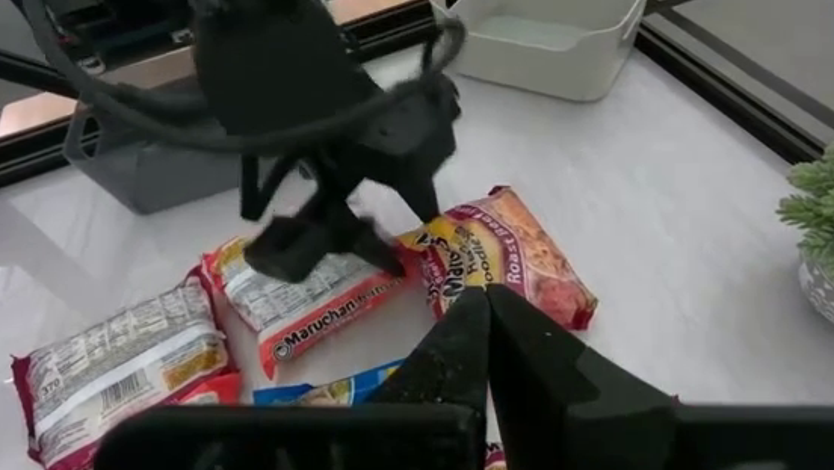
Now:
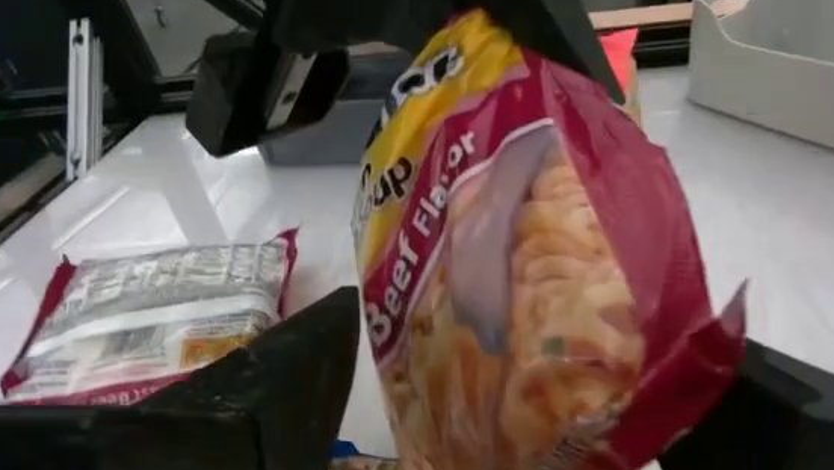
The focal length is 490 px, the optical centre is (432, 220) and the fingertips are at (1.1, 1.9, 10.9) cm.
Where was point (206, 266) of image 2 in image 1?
[148, 319]
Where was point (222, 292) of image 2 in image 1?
[172, 331]
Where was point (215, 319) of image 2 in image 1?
[178, 351]
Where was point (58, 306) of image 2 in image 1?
[35, 392]
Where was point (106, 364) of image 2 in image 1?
[113, 410]
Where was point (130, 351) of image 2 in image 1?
[126, 395]
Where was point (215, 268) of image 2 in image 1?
[155, 317]
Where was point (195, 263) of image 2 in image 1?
[138, 320]
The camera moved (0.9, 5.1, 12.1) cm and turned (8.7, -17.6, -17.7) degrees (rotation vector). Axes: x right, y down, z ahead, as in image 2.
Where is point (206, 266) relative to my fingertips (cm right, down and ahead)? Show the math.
In image 1: (148, 319)
Lens distortion: small
With the camera's turn undone = (148, 319) rotated by (-8.7, 17.6, 17.7) degrees = (292, 319)
Parallax in x = 292 − 206 = 86 px
Pixels from centre = 292 − 432 = -140 px
Depth = (focal length × move right − pixels from centre × move ahead) ÷ parallax = (490 × 0.9 − (-140) × 12.1) ÷ 86 = (441 − (-1694)) ÷ 86 = 2135 ÷ 86 = 24.8 cm
Right of the camera ≈ -11.6 cm
Down from the camera ≈ 2.3 cm
Offset = (right, down, depth) − fingertips = (-11.6, 2.3, 24.8) − (1.1, 1.9, 10.9) = (-12.7, 0.4, 13.9) cm
Is that point where the fingertips would close? no
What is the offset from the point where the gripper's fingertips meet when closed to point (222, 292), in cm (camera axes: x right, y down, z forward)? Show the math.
In image 1: (172, 331)
Lens distortion: small
With the camera's turn undone = (172, 331) rotated by (-8.7, 17.6, 17.7) degrees = (306, 337)
Parallax in x = 306 − 222 = 84 px
Pixels from centre = 306 − 432 = -126 px
Depth = (focal length × move right − pixels from centre × move ahead) ÷ parallax = (490 × 0.9 − (-126) × 12.1) ÷ 84 = (441 − (-1524.6)) ÷ 84 = 1965.6 ÷ 84 = 23.4 cm
Right of the camera = (x − centre x) × depth ÷ focal length = (222 − 432) × 23.4 ÷ 490 = -10.0 cm
Down from the camera = (y − centre y) × depth ÷ focal length = (292 − 220) × 23.4 ÷ 490 = 3.4 cm
Offset = (right, down, depth) − fingertips = (-10.0, 3.4, 23.4) − (1.1, 1.9, 10.9) = (-11.1, 1.5, 12.5) cm
Is that point where the fingertips would close? no
